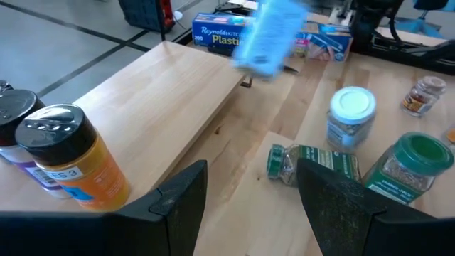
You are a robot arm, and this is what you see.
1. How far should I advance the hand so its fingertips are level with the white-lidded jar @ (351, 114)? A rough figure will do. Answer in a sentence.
Projected onto the approach axis, the distance from the fingertips to the white-lidded jar @ (351, 114) comes to 15cm.
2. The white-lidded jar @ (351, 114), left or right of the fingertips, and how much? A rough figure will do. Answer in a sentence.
Compared with the fingertips, the white-lidded jar @ (351, 114) sits off to the side by 13cm right.
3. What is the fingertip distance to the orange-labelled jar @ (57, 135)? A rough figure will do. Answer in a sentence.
The straight-line distance between the gripper tips and the orange-labelled jar @ (57, 135) is 14cm.
